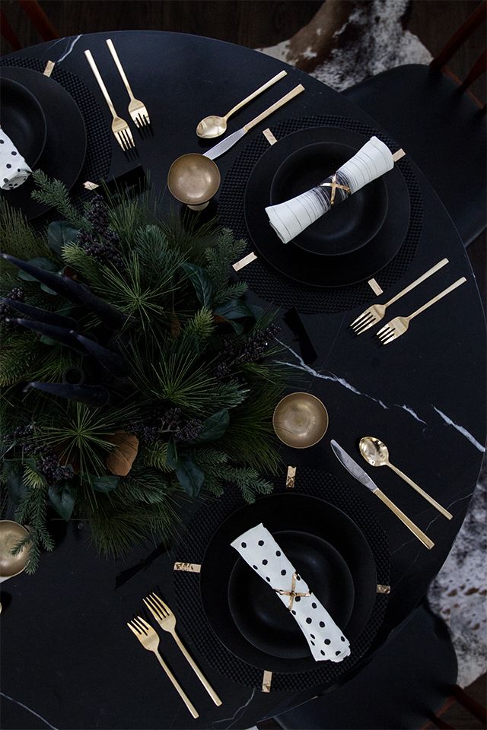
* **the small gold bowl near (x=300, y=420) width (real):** 0.09 metres
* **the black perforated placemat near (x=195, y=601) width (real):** 0.36 metres
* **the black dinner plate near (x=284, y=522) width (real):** 0.28 metres
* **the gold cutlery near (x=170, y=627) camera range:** 1.54 metres
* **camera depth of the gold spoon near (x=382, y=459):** 1.57 metres
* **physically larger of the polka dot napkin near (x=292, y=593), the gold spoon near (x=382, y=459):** The polka dot napkin
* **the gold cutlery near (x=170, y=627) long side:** 0.21 metres
